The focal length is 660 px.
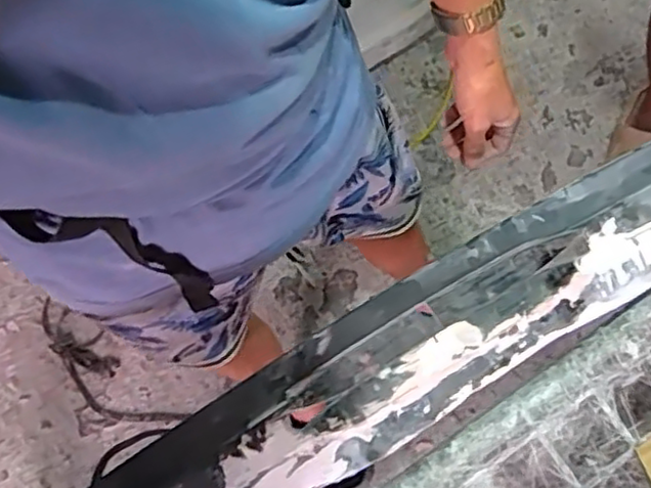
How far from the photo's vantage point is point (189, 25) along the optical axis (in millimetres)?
314

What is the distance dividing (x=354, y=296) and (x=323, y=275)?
77 mm

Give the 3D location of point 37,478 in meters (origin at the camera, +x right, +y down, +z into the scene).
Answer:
(-0.535, 0.445, 1.344)

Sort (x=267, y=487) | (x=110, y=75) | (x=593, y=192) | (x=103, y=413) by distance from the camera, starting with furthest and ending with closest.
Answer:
(x=103, y=413), (x=593, y=192), (x=267, y=487), (x=110, y=75)

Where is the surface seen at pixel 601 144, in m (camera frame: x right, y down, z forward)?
(0.601, -0.218, 1.380)

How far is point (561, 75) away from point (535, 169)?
0.258m

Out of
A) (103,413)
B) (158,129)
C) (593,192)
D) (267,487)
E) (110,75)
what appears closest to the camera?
(110,75)

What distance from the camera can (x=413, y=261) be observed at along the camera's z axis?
3.535ft

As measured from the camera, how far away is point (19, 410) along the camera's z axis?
140.5 centimetres

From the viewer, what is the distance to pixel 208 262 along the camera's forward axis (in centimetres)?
57.2

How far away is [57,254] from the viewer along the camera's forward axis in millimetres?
513

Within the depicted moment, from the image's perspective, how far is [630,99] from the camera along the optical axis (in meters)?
1.400

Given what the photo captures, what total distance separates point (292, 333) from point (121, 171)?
1021 millimetres

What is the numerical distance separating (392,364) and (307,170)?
0.172 meters

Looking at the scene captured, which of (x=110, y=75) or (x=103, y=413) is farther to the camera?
(x=103, y=413)

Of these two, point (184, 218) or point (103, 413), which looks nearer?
point (184, 218)

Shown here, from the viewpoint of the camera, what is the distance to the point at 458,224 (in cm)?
138.3

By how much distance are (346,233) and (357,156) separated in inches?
7.92

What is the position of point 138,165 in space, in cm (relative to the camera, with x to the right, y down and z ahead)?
(-9.4, -4.0, 36.2)

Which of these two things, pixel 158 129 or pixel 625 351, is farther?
pixel 625 351

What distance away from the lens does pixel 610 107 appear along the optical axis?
4.607ft

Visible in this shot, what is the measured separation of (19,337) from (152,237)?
1099 millimetres

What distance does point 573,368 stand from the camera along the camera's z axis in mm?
508
